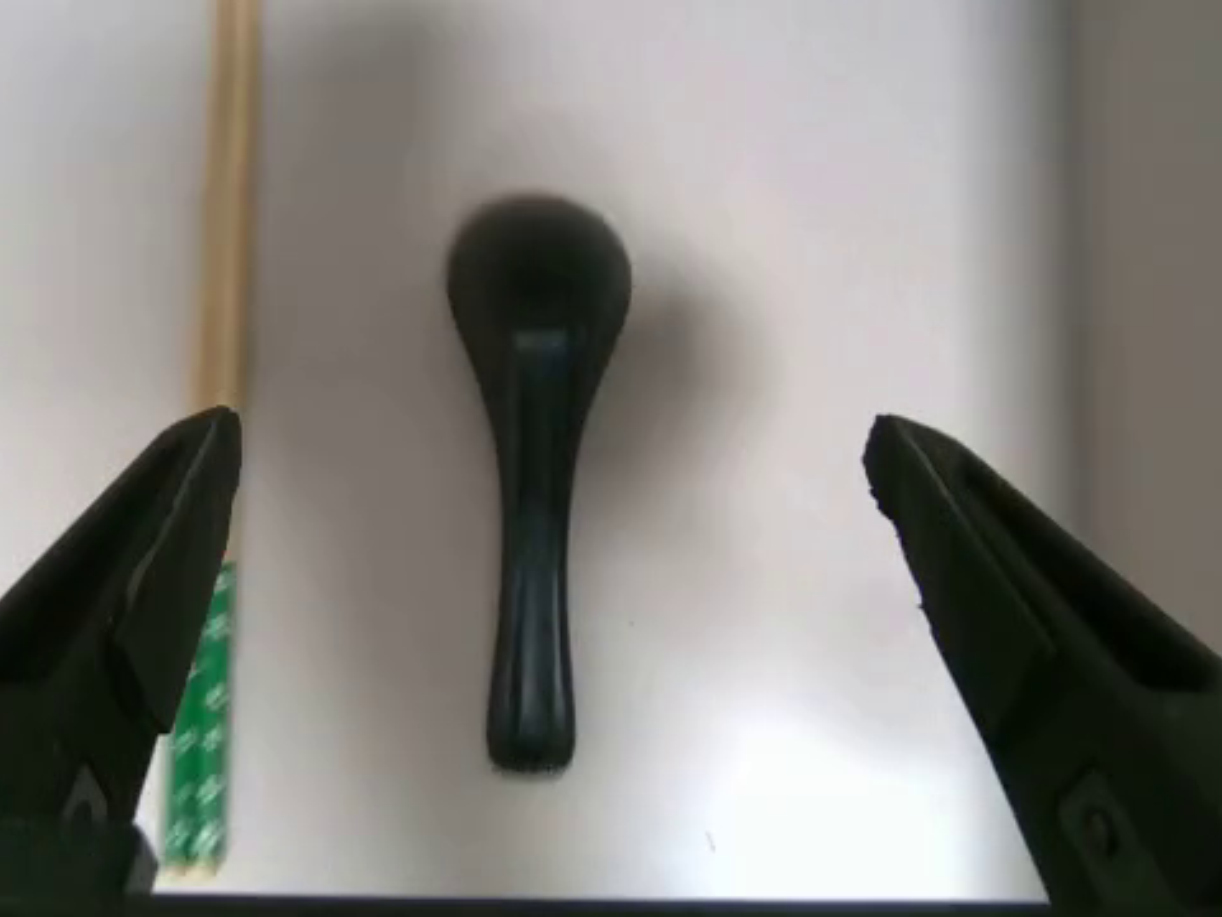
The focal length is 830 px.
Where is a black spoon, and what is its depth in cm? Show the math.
Pixel: (540, 510)
Edge pixels: (538, 197), (538, 773)
Size in the image = 773 - 197 = 576 px
Actual size ≈ 13.9 cm
Depth = focal length × actual size / size in the image = 830 × 13.9 / 576 = 20.0 cm
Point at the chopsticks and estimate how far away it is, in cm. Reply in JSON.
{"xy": [225, 281], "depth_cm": 21.1}
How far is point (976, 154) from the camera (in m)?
0.212
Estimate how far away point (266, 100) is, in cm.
21.8
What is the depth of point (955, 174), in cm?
21.3
